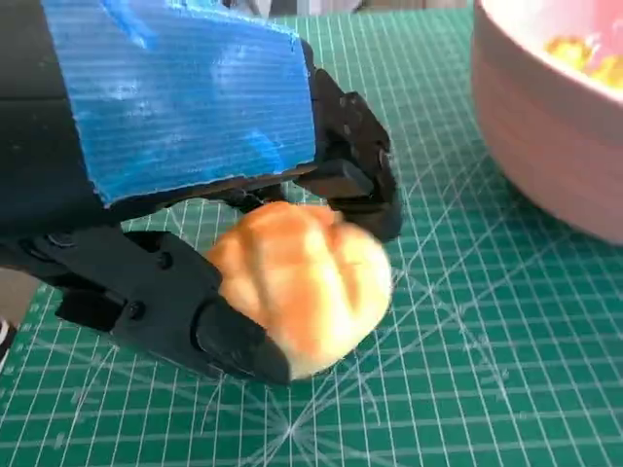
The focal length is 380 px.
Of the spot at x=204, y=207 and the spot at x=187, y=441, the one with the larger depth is the spot at x=204, y=207.
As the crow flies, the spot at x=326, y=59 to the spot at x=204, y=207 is 17.0 centimeters.
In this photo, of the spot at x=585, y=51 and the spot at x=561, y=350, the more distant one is the spot at x=585, y=51.
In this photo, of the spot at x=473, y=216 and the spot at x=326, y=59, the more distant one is the spot at x=326, y=59.
